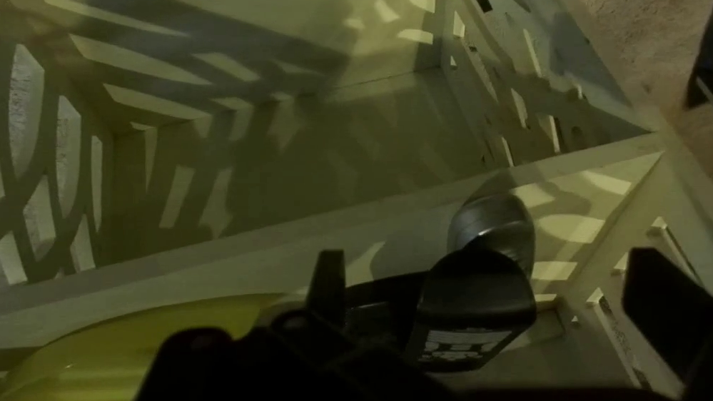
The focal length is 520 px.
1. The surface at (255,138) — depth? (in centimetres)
57.3 centimetres
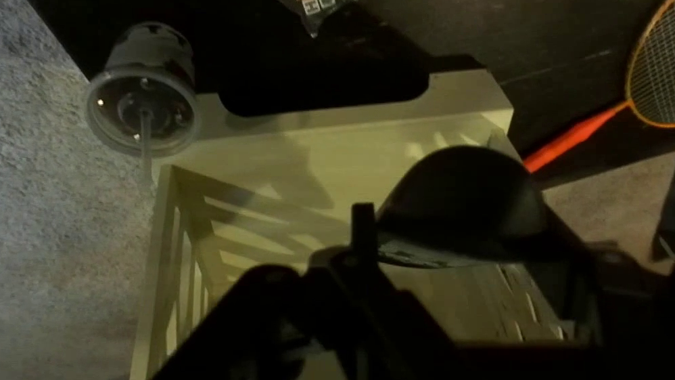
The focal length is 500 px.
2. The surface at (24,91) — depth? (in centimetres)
102.7 centimetres
